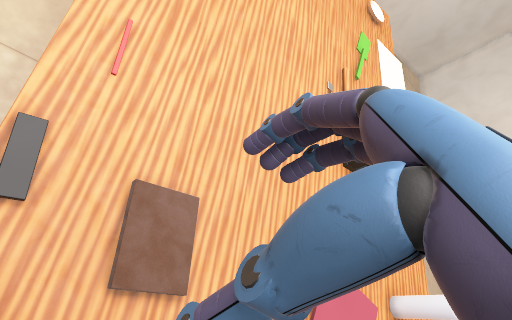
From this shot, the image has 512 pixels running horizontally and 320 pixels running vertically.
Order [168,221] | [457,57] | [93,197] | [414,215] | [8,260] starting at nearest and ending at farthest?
[414,215], [8,260], [93,197], [168,221], [457,57]

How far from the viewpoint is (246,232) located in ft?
2.871

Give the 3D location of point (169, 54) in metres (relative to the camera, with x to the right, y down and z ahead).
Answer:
(-0.237, -0.289, 0.897)

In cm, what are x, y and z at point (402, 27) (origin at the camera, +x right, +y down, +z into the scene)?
(184.9, -167.3, 412.7)

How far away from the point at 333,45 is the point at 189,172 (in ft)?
3.614

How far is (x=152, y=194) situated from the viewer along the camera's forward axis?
0.712 meters

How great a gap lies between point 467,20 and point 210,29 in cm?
417.0

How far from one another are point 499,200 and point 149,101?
820 millimetres

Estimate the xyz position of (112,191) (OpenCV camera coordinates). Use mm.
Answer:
(-299, 66, 681)

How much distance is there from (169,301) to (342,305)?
1.886ft

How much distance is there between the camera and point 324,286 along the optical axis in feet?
0.303

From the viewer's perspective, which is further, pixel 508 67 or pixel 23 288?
pixel 508 67

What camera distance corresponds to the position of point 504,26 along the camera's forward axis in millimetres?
3969

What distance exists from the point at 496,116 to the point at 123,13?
427.1 centimetres

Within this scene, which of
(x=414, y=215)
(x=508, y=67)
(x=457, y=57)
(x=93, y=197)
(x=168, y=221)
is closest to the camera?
(x=414, y=215)

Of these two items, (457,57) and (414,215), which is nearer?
(414,215)

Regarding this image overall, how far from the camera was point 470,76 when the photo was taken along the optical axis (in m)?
4.202

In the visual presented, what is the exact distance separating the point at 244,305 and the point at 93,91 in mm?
737

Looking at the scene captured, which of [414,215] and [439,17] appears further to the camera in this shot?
[439,17]

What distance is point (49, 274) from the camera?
1.859ft

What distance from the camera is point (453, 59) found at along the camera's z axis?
176.14 inches

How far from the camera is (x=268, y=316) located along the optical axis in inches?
4.31

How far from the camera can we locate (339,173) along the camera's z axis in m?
1.259
